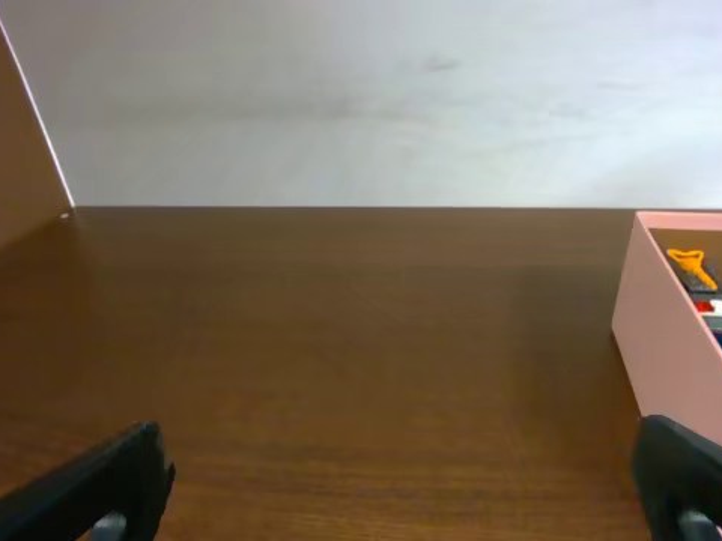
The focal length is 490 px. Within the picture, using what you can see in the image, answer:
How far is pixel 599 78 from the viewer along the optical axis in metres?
0.519

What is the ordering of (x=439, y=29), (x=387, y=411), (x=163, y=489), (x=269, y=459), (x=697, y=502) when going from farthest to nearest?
(x=439, y=29) → (x=387, y=411) → (x=269, y=459) → (x=163, y=489) → (x=697, y=502)

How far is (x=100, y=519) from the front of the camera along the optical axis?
0.259 feet

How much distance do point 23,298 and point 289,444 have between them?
363 millimetres

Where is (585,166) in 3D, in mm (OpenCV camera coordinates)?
(273, -127, 568)

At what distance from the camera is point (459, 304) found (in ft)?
1.418

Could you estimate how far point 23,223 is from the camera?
669 millimetres

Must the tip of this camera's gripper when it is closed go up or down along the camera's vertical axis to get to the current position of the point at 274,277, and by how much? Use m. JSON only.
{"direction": "up", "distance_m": 0.027}

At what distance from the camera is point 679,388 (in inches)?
9.62

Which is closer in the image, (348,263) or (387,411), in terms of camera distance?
(387,411)

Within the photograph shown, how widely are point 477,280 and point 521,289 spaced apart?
0.140 feet

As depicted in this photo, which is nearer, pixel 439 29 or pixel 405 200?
pixel 439 29

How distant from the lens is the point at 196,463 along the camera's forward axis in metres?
0.309

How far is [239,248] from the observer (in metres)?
0.573

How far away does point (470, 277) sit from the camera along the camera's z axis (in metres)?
0.472

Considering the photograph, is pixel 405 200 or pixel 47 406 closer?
pixel 47 406

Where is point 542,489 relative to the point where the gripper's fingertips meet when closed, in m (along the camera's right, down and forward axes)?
(0.093, 0.088, 0.168)

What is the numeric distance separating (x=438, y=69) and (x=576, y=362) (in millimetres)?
368

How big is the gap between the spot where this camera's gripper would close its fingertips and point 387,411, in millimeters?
243

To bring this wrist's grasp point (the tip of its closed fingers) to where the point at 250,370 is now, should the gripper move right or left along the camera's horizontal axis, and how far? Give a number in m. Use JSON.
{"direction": "left", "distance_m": 0.092}

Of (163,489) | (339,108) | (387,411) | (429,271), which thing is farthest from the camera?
(339,108)

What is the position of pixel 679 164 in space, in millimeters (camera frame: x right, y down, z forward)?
(378, -126, 544)

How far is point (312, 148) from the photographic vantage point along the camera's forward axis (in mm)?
628

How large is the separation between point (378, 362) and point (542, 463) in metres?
0.140

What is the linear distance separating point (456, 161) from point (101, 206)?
0.508m

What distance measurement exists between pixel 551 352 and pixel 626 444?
0.303ft

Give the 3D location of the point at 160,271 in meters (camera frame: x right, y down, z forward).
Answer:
(-0.212, 0.001, 0.542)
